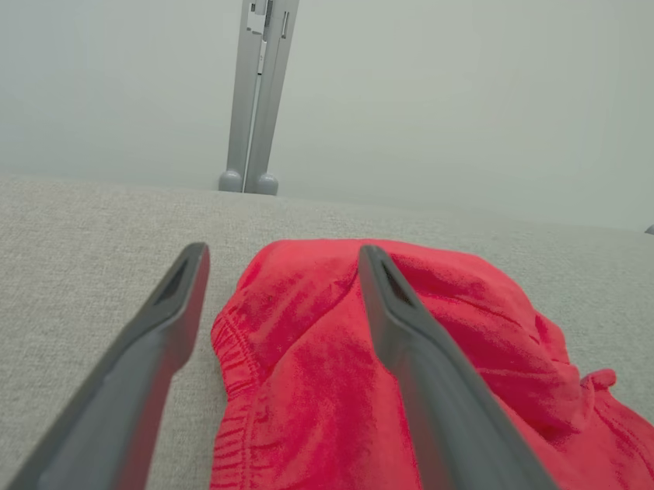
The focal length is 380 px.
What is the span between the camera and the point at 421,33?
1.916 ft

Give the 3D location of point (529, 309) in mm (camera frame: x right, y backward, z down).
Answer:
(95, -193, 30)

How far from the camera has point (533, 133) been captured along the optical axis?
73.8 cm

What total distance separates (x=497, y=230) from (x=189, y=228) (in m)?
0.324

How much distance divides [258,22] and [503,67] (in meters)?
0.403

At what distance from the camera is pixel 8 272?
0.211 metres

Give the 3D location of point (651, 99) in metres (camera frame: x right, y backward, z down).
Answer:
(0.588, -0.742, -0.267)

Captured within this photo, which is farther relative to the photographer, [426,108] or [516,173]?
[516,173]

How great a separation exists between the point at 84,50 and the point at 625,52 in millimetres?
866

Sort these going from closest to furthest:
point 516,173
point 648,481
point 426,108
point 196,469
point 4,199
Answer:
point 196,469 < point 648,481 < point 4,199 < point 426,108 < point 516,173

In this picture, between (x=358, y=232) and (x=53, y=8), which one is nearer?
(x=358, y=232)

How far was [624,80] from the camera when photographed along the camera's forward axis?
70.6 cm

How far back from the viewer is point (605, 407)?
0.805ft

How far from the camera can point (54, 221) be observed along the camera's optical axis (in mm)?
260

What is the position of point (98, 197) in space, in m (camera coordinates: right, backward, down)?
(-0.200, -0.308, -0.042)

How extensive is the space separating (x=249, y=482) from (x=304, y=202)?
11.76 inches

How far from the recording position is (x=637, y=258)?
1.520 feet

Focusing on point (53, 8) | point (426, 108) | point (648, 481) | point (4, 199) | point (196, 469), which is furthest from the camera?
point (426, 108)

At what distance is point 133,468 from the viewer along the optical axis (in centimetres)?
5.9

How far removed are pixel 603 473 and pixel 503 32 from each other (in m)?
0.613

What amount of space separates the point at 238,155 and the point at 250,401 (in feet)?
1.823

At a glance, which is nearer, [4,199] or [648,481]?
[648,481]

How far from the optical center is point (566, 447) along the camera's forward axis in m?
0.219
